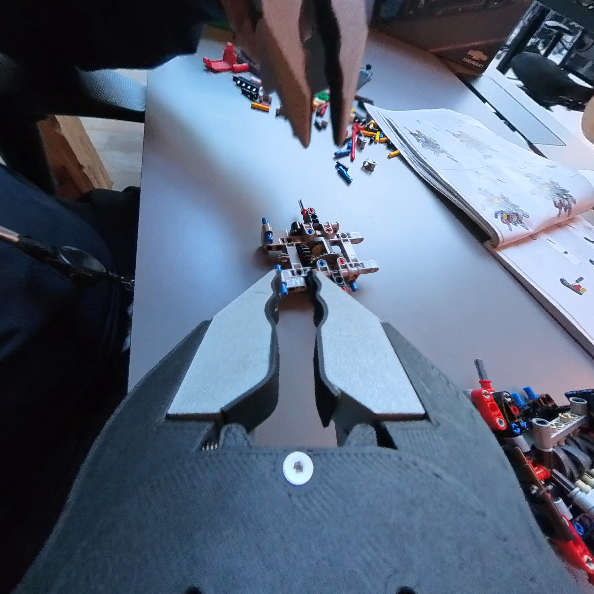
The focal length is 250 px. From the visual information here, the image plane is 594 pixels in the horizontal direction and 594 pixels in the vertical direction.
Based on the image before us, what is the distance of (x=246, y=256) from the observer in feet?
0.67

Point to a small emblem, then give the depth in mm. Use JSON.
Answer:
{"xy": [475, 55], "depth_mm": 550}

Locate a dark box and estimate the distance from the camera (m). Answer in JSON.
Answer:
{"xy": [449, 35], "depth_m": 0.542}

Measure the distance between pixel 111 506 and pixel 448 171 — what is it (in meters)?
0.40

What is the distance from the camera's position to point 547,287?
0.25m

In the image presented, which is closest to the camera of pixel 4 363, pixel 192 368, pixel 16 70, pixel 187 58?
pixel 192 368

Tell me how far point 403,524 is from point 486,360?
0.21 meters

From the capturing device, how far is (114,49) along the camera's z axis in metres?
0.24

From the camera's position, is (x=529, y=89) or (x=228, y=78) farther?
(x=529, y=89)

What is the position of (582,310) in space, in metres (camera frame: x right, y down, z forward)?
(0.274, 0.013, 0.239)

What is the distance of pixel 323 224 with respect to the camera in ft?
0.67

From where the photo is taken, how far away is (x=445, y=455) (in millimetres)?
56

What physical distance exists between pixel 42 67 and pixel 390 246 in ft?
1.32

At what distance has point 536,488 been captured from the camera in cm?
12.7

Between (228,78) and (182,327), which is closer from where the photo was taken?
(182,327)

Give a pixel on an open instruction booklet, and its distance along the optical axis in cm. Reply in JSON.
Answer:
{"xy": [482, 167], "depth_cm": 33.4}

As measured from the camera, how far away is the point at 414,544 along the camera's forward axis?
0.04 metres

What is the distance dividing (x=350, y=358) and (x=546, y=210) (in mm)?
357

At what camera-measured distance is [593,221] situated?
1.113ft

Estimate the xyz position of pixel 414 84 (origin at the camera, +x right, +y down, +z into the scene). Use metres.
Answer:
(0.217, -0.393, 0.461)
